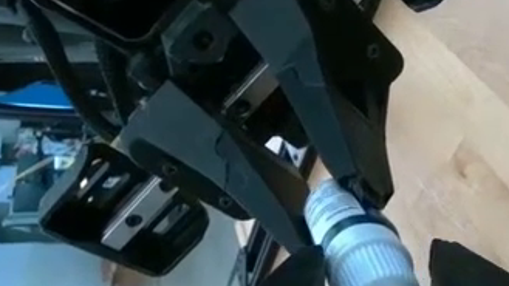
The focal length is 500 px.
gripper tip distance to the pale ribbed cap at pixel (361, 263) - 1.0 centimeters
